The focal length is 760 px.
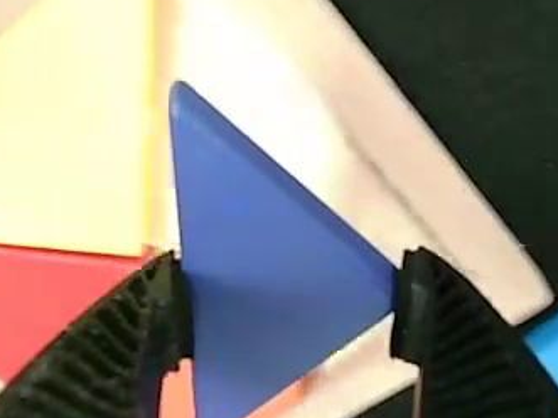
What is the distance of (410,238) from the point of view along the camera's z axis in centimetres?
16.4

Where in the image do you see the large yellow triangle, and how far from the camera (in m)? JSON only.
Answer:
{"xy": [36, 145], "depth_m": 0.159}

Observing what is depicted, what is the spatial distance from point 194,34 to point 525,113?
6.7 centimetres

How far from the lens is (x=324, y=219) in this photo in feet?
0.40

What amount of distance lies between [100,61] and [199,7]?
0.074ft

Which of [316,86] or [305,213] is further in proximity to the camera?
[316,86]

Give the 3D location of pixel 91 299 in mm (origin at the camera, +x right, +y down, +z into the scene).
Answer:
(-42, 20, 176)

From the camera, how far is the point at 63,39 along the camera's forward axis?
0.15m

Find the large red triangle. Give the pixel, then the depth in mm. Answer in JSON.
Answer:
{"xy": [2, 292], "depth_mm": 177}

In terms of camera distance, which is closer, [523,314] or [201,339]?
[201,339]

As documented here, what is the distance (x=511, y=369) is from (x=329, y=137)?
0.07 metres

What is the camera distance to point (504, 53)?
5.68 inches

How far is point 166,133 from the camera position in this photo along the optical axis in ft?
0.52

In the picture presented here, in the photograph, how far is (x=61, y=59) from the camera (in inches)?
5.91

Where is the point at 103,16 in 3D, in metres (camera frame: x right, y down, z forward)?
(-0.033, -0.037, 0.145)

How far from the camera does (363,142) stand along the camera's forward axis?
15.4cm

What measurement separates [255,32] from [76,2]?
3.4 centimetres

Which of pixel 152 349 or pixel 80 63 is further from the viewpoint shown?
pixel 80 63

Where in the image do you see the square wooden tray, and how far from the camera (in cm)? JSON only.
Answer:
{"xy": [321, 5], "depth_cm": 14.0}

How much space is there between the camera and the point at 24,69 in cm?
15.2
